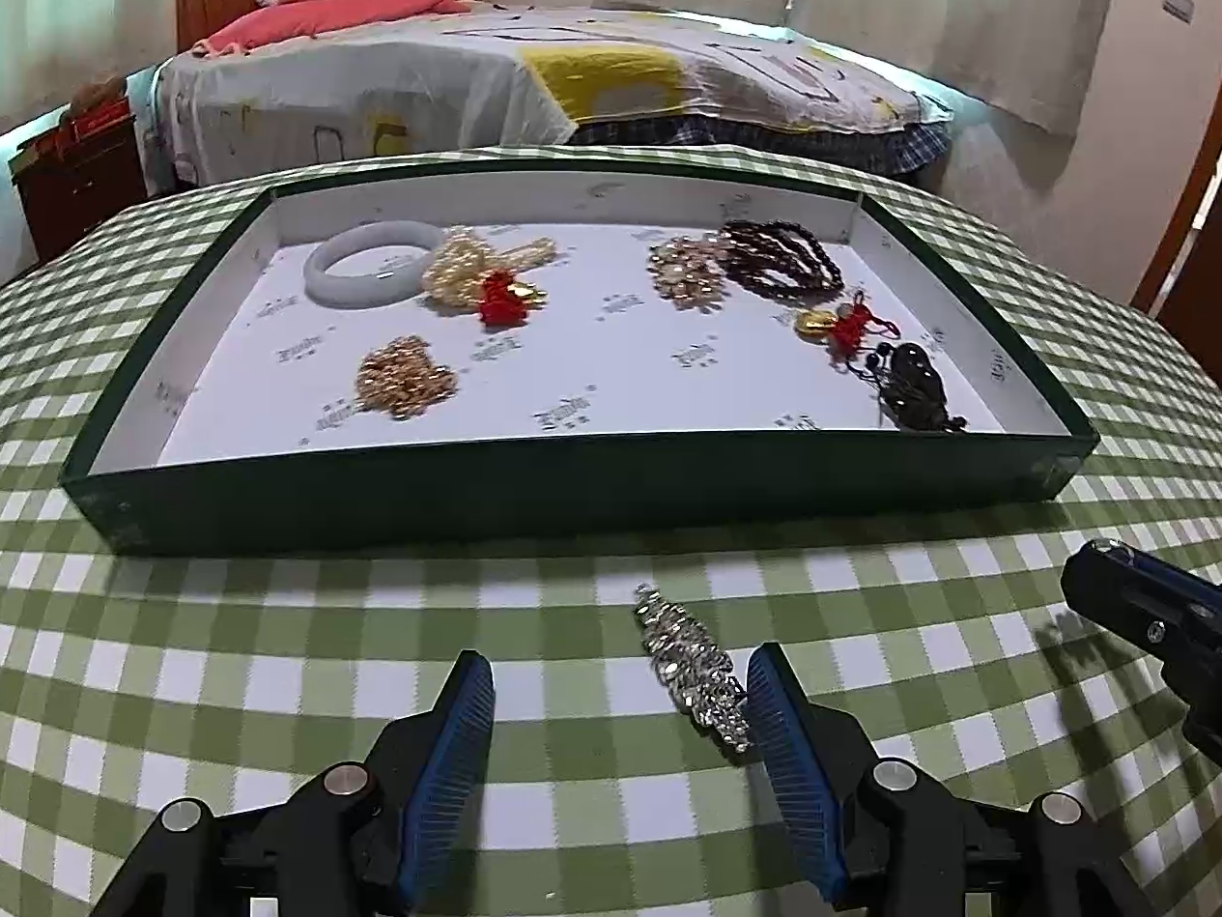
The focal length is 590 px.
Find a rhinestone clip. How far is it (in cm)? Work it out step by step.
Location: (690, 676)
Edges: (667, 688), (720, 648)
Size in the image = √((720 − 667)² + (688 − 648)²) = 66 px
Actual size ≈ 1.5 cm
Depth = focal length × actual size / size in the image = 590 × 1.5 / 66 = 13.4 cm
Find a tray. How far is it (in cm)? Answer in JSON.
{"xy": [576, 486], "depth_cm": 13.9}
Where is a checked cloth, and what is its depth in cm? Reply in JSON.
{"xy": [129, 642], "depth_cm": 11.6}
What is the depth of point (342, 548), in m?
0.144
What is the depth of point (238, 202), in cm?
30.1
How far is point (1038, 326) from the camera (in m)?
0.303
